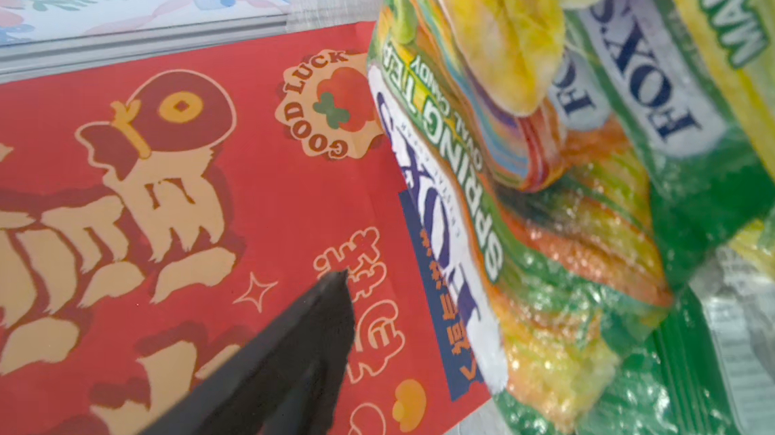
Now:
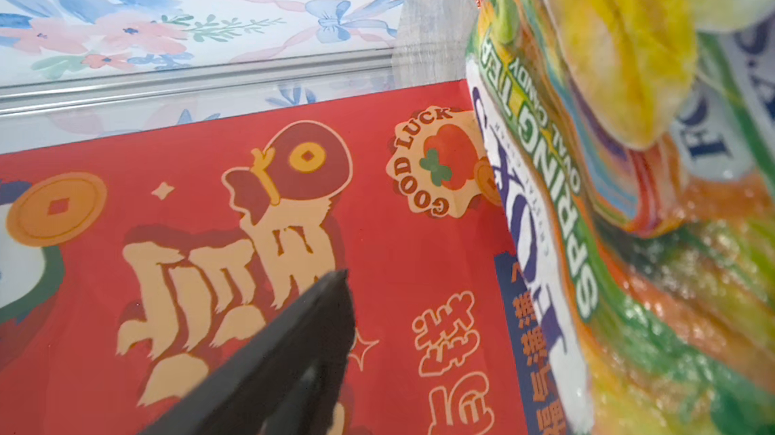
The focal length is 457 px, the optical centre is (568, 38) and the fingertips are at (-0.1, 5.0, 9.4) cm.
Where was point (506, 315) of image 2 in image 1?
[412, 245]
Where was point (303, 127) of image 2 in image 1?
[173, 77]
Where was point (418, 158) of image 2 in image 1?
[311, 103]
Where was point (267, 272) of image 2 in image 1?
[142, 227]
